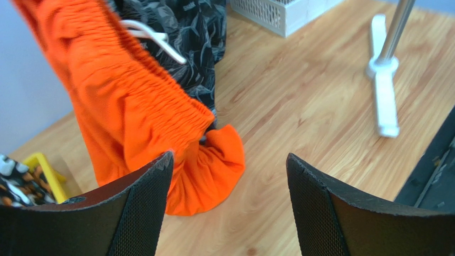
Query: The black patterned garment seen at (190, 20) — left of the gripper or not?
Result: Yes
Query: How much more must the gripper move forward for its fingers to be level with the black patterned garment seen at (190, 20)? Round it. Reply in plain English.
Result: Along the gripper's pointing direction, the black patterned garment seen at (190, 20) lies ahead of the fingertips by 37cm.
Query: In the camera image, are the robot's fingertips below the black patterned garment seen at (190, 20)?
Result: Yes.
